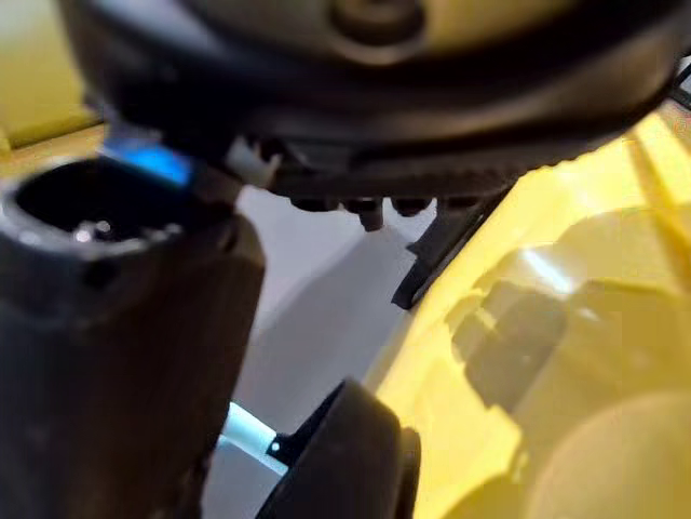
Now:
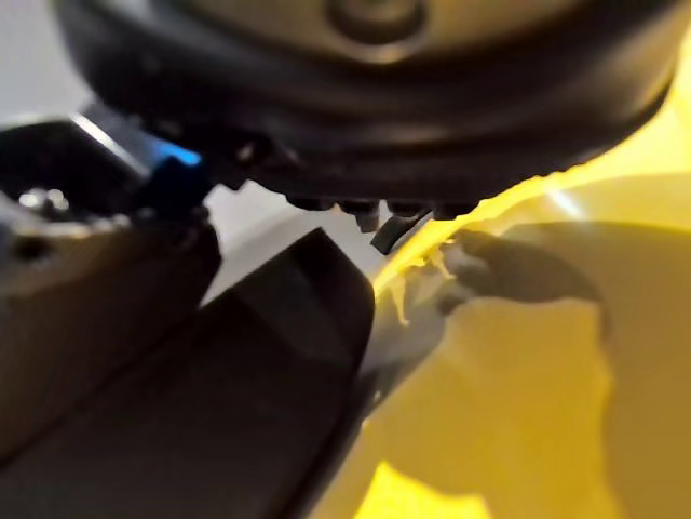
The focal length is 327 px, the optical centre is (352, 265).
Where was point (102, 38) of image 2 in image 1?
on the gripper
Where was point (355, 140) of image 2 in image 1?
on the gripper
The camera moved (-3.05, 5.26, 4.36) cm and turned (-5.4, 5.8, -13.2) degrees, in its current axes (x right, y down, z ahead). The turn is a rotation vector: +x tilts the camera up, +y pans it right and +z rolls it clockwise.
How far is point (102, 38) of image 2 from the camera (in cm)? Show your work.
In image 1: it moves with the camera, so can't triangulate
Depth by eye ≈ 3.9 cm
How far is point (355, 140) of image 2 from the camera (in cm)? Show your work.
In image 1: it moves with the camera, so can't triangulate
Depth by eye ≈ 4.6 cm
